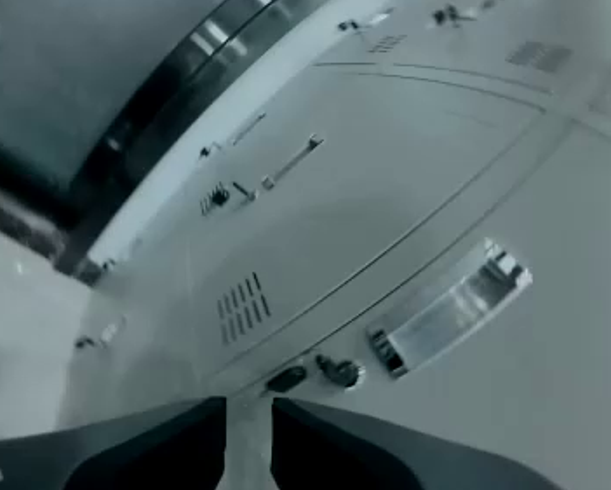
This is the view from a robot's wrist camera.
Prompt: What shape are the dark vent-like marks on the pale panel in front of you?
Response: Short, narrow slits in rows

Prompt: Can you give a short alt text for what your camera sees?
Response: A tilted, wide-angle view past dark gripper fingers of pale panels with slotted vents, metal fittings and a shiny handle.

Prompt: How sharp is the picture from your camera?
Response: It is rather soft and blurry, with little fine detail.

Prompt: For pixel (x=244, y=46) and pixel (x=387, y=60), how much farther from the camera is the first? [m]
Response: 0.185

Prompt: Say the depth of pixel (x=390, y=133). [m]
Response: 0.324

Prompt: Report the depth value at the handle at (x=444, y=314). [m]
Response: 0.185

